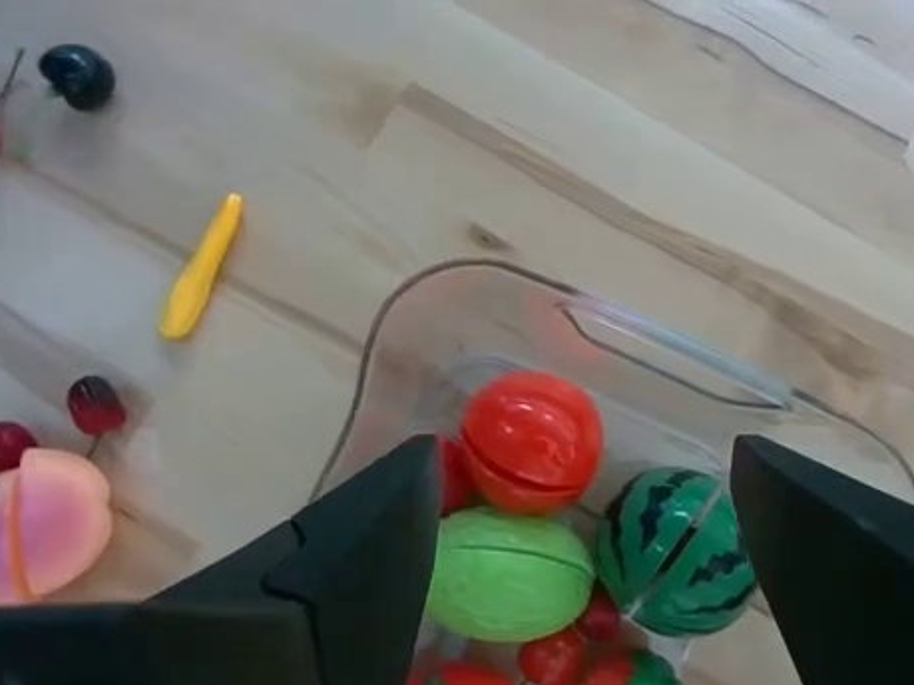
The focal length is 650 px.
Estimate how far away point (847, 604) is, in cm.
7.6
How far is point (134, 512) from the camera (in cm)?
26.5
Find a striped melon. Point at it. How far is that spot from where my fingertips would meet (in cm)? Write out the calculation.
Where the fingertips would meet: at (606, 460), depth ≈ 10.9 cm
Striped melon: at (676, 572), depth ≈ 22.2 cm
Ahead = object depth - fingertip depth = 22.2 - 10.9 = 11.3 cm
Right of the fingertips ≈ 3.5 cm
Down from the fingertips ≈ 5.8 cm
Straight-line distance = sqrt(ahead^2 + right^2 + down^2) = sqrt(11.3^2 + 3.5^2 + 5.8^2) = 13.2 cm
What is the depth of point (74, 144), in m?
0.282
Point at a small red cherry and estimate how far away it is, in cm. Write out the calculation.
Pixel: (96, 407)
Edges: (81, 379), (106, 430)
Apparent size = sqrt((106 - 81)^2 + (430 - 379)^2) = 57 px
Real size ≈ 2.3 cm
Depth = focal length * real size / apparent size = 650 * 2.3 / 57 = 26.2 cm
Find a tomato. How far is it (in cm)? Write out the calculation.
Pixel: (530, 423)
Edges: (460, 442), (602, 442)
Apparent size = 602 - 460 = 142 px
Real size ≈ 5.3 cm
Depth = focal length * real size / apparent size = 650 * 5.3 / 142 = 24.3 cm
